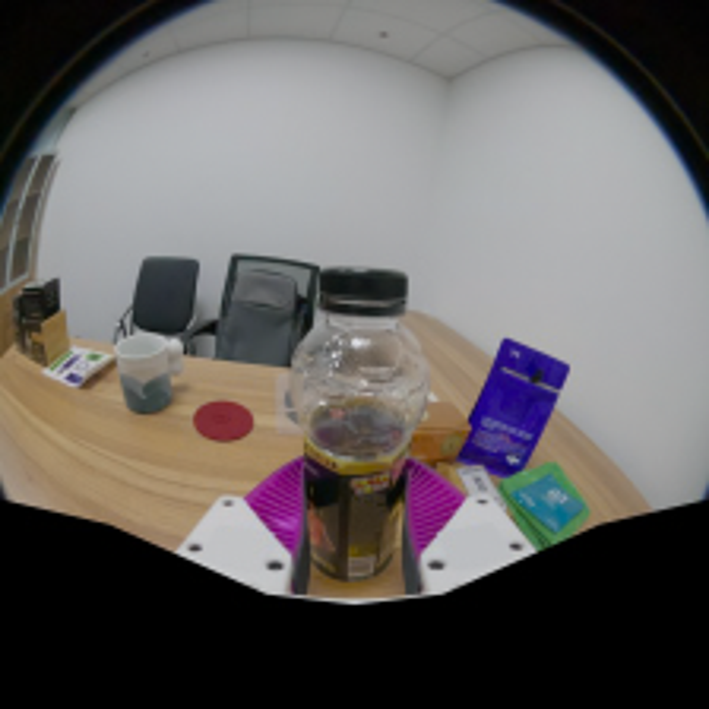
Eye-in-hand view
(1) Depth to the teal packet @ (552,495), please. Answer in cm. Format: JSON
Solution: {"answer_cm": 27.2}
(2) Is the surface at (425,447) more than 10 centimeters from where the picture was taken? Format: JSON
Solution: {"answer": true}
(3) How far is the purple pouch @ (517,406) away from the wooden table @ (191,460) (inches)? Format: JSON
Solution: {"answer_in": 17.3}
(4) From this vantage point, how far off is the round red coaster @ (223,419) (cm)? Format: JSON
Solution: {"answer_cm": 35.6}
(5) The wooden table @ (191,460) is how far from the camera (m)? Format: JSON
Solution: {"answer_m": 0.269}
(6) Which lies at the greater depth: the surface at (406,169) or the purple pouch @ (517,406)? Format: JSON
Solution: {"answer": "surface at (406,169)"}
